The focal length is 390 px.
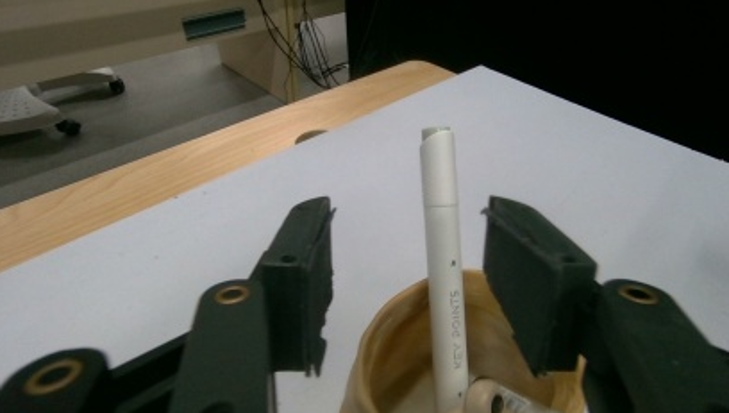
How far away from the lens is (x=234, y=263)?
24.2 centimetres

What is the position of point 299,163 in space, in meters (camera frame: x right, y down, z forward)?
(-0.054, -0.036, 0.324)

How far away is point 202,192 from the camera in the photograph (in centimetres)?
28.9

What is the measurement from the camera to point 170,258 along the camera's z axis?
0.242 metres

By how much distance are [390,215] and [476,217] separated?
2.53 inches

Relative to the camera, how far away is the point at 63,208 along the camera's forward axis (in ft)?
0.978

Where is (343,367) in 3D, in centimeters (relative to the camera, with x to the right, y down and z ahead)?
(-1.0, 8.2, 19.8)

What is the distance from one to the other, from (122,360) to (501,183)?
0.284m

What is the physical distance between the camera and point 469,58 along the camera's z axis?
1058 millimetres

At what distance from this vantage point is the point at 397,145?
354 mm

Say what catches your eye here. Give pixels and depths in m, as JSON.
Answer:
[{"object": "white pen", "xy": [444, 260], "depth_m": 0.131}, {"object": "cup", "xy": [392, 347], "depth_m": 0.139}]

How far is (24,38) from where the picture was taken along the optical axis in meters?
0.946

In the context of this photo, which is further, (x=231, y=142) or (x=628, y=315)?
(x=231, y=142)

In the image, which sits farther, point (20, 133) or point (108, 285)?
point (20, 133)

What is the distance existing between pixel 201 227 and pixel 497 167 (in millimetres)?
245

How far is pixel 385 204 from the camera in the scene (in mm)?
293

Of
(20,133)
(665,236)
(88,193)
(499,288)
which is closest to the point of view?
(499,288)

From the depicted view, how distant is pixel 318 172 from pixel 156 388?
25.9 centimetres
